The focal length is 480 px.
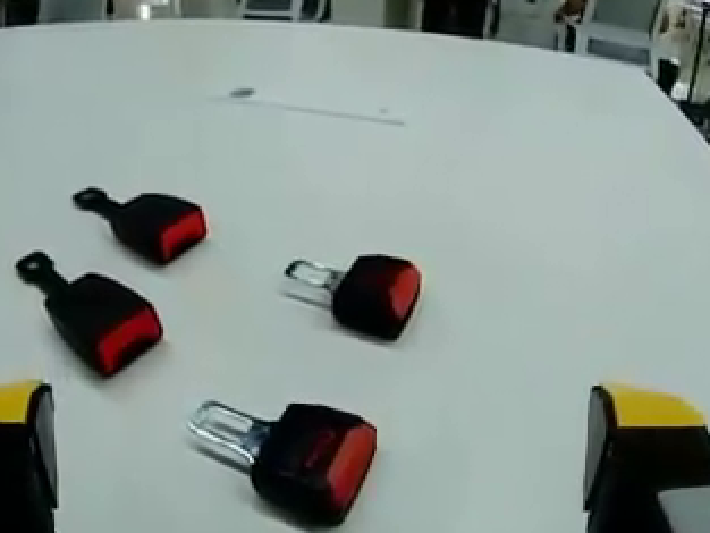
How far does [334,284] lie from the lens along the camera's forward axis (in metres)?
0.328

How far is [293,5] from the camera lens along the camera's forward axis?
104.82 inches

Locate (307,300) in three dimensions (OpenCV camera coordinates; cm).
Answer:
(-3.2, 2.4, 33.0)

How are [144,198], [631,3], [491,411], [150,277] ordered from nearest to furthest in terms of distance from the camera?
[491,411]
[150,277]
[144,198]
[631,3]

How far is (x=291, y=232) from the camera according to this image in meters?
0.394

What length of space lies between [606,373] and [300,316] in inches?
8.15

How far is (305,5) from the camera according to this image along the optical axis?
2.822 meters

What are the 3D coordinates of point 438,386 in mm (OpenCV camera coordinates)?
(50, 71, 274)

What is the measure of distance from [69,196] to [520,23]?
2.974 meters

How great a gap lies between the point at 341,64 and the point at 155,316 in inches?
28.33

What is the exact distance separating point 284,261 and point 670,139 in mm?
640

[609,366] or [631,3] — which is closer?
[609,366]

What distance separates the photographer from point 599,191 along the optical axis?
475 mm

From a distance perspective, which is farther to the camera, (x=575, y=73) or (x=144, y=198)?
(x=575, y=73)

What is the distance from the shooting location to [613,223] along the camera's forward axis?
422 millimetres

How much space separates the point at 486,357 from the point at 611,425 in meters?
0.207

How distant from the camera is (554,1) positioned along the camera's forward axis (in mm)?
2474

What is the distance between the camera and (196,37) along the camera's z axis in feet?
3.442

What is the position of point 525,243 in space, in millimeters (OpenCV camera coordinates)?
(145, -15, 393)

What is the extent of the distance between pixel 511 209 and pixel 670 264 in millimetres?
165

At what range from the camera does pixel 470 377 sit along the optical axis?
280 mm

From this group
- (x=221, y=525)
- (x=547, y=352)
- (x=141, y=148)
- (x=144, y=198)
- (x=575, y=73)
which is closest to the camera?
(x=221, y=525)

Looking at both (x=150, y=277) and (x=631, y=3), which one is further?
(x=631, y=3)
